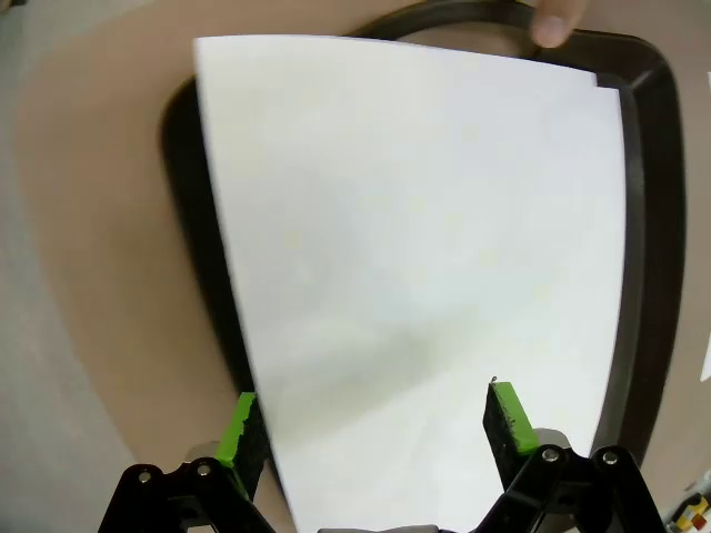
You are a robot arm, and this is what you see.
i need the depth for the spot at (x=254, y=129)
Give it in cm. 15.1
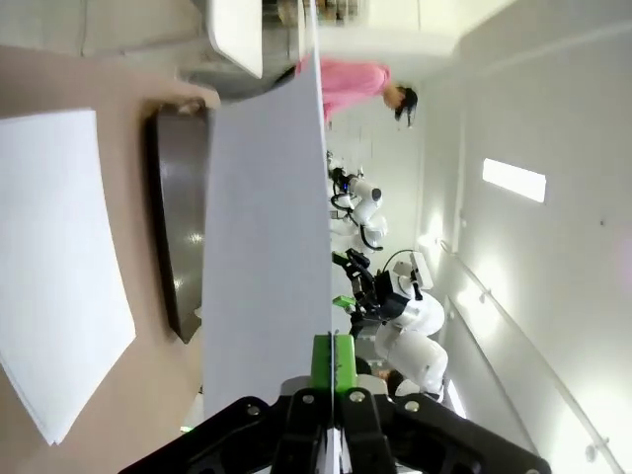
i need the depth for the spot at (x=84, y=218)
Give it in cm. 33.3
